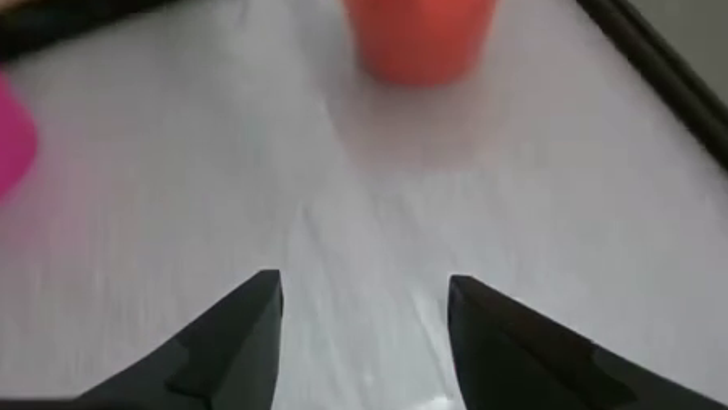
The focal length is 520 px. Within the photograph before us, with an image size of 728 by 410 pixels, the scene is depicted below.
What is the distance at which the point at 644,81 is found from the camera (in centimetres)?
42.6

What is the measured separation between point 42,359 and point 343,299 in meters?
0.222

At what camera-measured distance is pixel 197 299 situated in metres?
0.371

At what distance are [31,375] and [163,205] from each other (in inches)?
6.06

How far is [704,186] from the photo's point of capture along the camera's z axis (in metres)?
0.382

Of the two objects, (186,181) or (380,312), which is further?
(186,181)

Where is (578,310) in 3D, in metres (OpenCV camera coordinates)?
(0.138, 0.068, 0.350)

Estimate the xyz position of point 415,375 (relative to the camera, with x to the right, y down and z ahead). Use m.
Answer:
(0.032, 0.109, 0.338)

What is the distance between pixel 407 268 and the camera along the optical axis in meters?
0.371

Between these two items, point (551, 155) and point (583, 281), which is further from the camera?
point (551, 155)

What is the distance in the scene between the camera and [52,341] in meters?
0.363

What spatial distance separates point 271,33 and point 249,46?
2.5 centimetres

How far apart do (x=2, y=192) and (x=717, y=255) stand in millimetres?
547

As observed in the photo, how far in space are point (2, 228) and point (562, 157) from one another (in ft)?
1.480

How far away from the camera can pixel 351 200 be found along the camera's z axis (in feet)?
1.306

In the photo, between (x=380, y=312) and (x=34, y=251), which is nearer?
(x=380, y=312)

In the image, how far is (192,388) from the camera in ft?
0.193

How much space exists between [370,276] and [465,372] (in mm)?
274

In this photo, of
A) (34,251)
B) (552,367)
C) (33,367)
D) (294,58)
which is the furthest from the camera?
(294,58)

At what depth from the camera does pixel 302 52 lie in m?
0.470

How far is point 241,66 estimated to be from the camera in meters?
0.469

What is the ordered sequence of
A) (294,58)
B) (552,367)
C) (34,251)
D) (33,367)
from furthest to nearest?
(294,58) → (34,251) → (33,367) → (552,367)

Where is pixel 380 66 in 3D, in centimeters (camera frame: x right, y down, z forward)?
(1.2, -11.4, 43.4)
